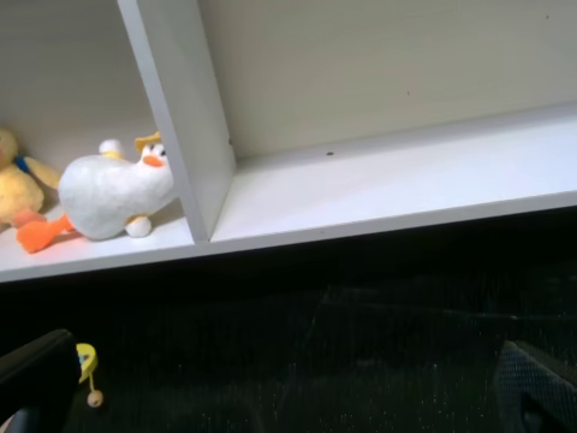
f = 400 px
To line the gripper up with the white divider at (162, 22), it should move 82 mm to the left and 68 mm up.
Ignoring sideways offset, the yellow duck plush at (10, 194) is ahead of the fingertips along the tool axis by 317 mm.
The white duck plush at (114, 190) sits 282 mm from the gripper's fingertips.
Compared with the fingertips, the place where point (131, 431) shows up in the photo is lower.
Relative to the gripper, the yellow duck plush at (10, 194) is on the left.
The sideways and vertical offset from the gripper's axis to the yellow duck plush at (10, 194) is 288 mm to the left and 103 mm down.
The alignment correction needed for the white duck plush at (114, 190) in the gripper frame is 135 mm to the left and 62 mm down.
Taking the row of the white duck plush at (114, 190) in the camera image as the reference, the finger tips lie below it.
